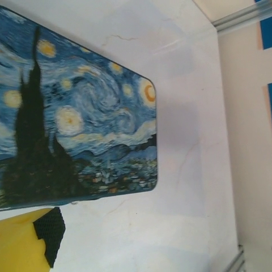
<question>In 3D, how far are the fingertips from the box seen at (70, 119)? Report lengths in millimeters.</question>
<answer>120</answer>
